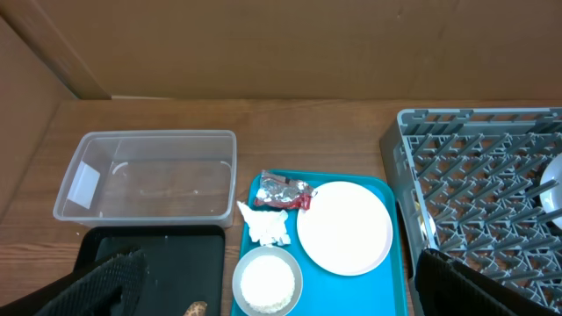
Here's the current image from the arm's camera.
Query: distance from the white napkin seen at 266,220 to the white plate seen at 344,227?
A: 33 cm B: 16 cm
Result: B: 16 cm
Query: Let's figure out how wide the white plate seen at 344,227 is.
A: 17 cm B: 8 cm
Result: A: 17 cm
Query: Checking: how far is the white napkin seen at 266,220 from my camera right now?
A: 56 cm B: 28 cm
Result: A: 56 cm
